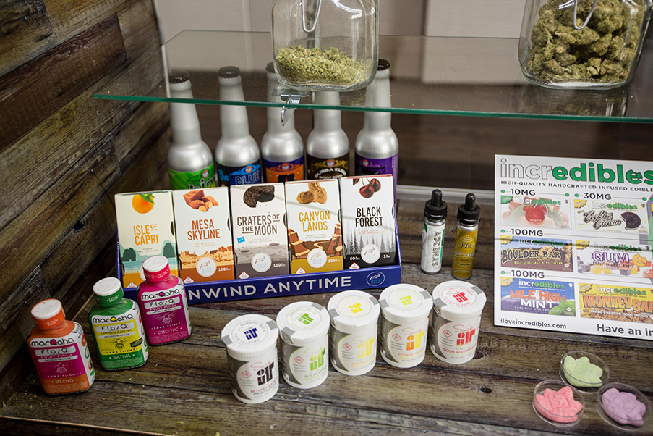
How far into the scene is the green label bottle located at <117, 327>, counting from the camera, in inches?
32.7 inches

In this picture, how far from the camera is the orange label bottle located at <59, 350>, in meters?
0.802 meters

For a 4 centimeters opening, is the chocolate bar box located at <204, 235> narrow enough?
no

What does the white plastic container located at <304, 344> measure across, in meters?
0.049 meters

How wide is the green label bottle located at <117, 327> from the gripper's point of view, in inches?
2.1 inches

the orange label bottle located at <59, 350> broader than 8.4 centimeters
no

